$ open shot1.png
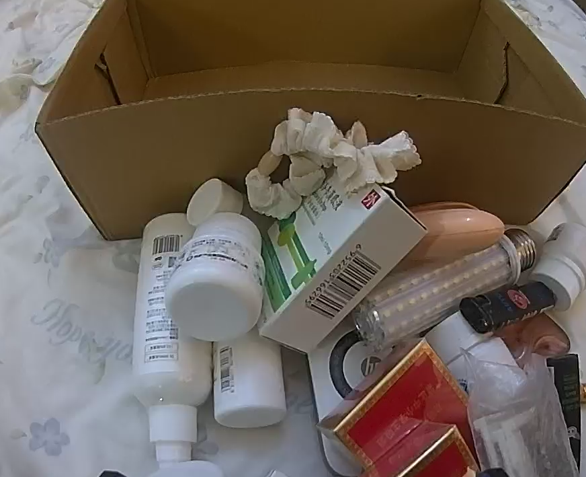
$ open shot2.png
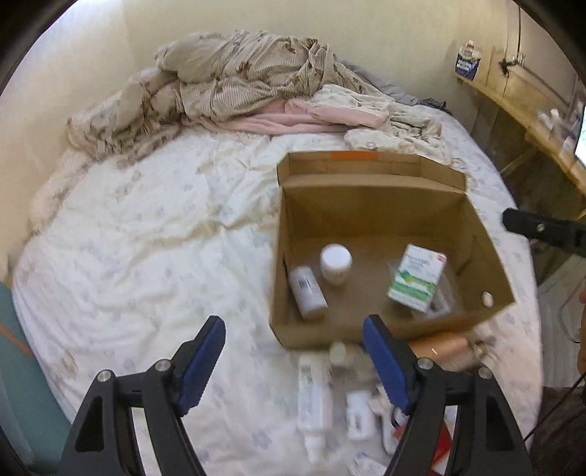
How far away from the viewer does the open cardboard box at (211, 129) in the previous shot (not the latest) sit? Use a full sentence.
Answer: The z-distance from the camera to the open cardboard box at (211, 129) in the previous shot (not the latest) is 6.5 inches.
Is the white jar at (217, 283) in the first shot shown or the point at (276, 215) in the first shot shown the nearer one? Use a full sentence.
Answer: Of the white jar at (217, 283) in the first shot shown and the point at (276, 215) in the first shot shown, the lower depth value goes to the white jar at (217, 283) in the first shot shown.
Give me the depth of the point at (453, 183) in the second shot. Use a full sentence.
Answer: The picture puts the point at (453, 183) in the second shot at a depth of 11.2 inches.
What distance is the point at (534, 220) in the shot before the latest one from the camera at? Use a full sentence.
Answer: The point at (534, 220) in the shot before the latest one lies at roughly 9.3 inches from the camera.
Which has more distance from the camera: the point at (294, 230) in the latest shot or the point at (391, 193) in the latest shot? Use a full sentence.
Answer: For the point at (391, 193) in the latest shot versus the point at (294, 230) in the latest shot, the deeper object is the point at (294, 230) in the latest shot.
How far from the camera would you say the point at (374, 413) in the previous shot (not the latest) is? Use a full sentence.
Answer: Relative to the camera, the point at (374, 413) in the previous shot (not the latest) sits at a depth of 5.5 inches.
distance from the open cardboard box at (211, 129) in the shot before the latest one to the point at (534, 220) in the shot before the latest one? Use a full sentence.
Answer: A straight line from the open cardboard box at (211, 129) in the shot before the latest one to the point at (534, 220) in the shot before the latest one would be 7.9 inches long.
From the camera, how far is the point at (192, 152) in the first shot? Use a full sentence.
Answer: From where the picture was taken, the point at (192, 152) in the first shot is about 7.0 inches away.
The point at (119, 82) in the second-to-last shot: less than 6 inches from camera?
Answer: No
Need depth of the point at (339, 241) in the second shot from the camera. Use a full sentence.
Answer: The point at (339, 241) in the second shot sits 13.5 inches from the camera.
